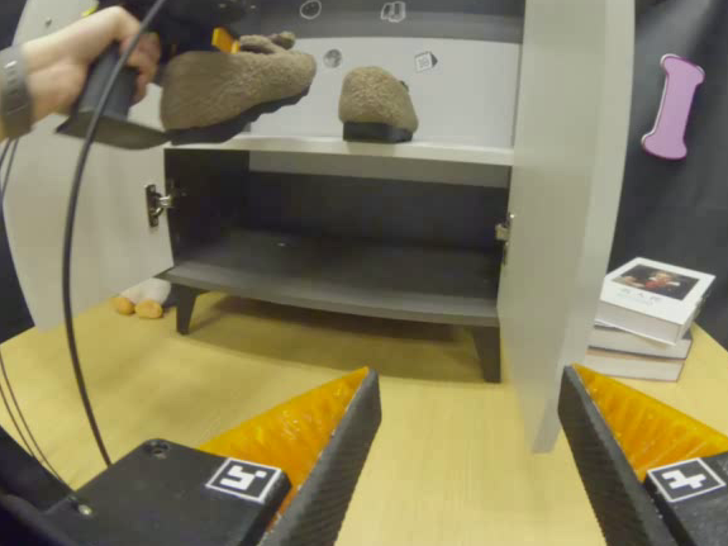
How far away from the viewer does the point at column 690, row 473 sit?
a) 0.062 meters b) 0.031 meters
a
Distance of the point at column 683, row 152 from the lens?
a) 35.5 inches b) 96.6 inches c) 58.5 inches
a
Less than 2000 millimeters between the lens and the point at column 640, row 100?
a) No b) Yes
b
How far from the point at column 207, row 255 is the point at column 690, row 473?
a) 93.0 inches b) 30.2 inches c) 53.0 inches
b
